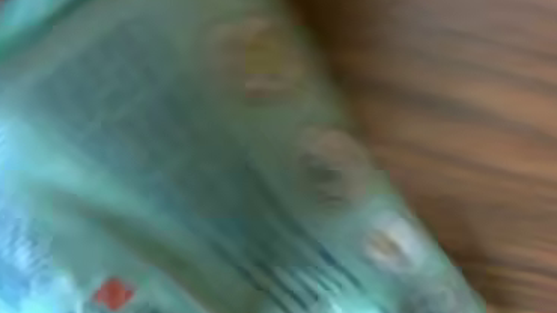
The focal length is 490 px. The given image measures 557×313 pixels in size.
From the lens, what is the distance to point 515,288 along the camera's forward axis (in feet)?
0.368

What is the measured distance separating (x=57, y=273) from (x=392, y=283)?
0.064 m

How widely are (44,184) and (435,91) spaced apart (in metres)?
0.075

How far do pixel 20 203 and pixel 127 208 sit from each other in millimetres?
17

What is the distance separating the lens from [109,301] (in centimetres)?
9.4

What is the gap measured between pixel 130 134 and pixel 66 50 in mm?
16

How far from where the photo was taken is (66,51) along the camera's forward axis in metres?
0.082

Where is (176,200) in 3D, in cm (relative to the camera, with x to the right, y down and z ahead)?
(-1.8, 0.8, 9.1)

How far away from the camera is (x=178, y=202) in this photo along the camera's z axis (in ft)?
0.299

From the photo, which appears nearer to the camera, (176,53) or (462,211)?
(176,53)

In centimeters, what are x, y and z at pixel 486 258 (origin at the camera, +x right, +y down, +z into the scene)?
(5.0, 2.4, 11.0)

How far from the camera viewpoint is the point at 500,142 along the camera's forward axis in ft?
0.332

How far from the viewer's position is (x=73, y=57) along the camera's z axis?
0.269 feet

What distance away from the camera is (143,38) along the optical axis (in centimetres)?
8.3

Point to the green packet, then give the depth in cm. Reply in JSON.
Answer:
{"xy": [163, 185], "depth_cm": 9.0}

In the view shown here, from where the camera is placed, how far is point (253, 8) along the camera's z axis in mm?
85
